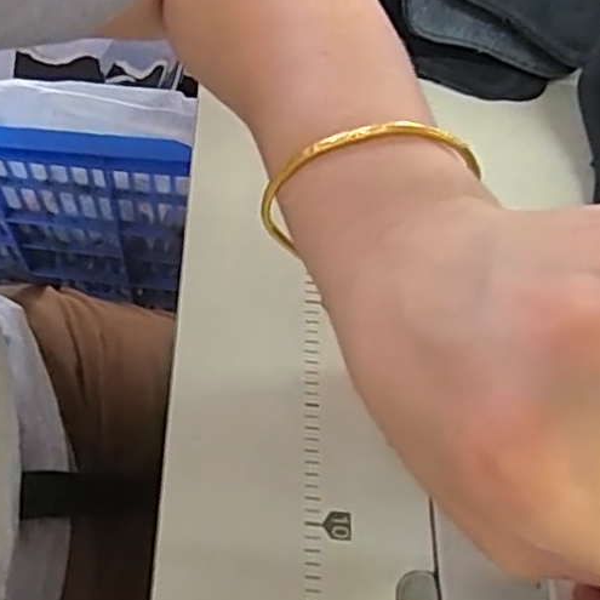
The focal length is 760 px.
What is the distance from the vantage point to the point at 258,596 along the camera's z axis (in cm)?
31.7

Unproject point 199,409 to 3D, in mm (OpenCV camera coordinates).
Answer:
(-46, 48, 344)

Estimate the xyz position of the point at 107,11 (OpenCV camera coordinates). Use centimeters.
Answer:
(-7.4, -11.1, 27.4)

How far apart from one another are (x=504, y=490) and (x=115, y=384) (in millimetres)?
368

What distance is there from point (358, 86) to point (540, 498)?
126 mm

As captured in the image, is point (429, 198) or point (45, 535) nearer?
point (429, 198)

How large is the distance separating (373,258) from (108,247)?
0.630m

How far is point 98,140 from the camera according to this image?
57.5 centimetres

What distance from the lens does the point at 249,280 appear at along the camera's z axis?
361 mm

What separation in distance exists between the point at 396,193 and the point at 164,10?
0.512ft

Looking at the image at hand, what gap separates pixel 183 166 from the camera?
1.927 feet

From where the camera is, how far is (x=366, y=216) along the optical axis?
0.193 m

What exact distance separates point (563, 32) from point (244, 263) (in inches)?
8.45

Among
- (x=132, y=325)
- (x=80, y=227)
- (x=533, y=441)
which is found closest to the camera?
(x=533, y=441)

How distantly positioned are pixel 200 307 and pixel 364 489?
0.108 meters

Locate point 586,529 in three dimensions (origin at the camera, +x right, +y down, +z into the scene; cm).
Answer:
(4.4, 3.5, 13.2)

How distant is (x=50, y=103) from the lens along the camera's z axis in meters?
0.572

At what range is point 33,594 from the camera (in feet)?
1.191

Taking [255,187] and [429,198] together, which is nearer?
[429,198]

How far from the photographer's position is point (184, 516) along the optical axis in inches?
12.80

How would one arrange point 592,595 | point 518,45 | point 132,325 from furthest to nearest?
point 132,325 → point 518,45 → point 592,595

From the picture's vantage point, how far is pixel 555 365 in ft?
0.422

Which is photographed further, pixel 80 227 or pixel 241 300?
pixel 80 227
